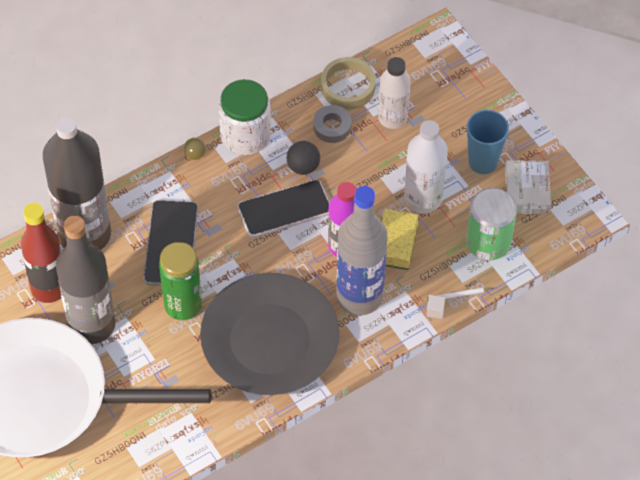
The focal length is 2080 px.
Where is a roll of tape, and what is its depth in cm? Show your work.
Pixel: (335, 115)
Edges: (313, 124), (350, 124)
Apparent size = 350 - 313 = 37 px
True size ≈ 6.2 cm
Distance from the camera = focal length * true size / apparent size = 2080 * 6.2 / 37 = 348.5 cm
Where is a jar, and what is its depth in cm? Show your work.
Pixel: (244, 117)
Edges: (245, 79), (245, 154)
Apparent size = 154 - 79 = 75 px
True size ≈ 12.9 cm
Distance from the camera = focal length * true size / apparent size = 2080 * 12.9 / 75 = 357.8 cm
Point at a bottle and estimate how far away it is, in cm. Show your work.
Pixel: (40, 255)
Edges: (23, 256), (60, 248)
Apparent size = sqrt((60 - 23)^2 + (256 - 248)^2) = 38 px
True size ≈ 5.7 cm
Distance from the camera = focal length * true size / apparent size = 2080 * 5.7 / 38 = 312.0 cm
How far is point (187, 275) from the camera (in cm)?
320.2
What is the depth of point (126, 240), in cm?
339.1
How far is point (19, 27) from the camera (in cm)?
453.4
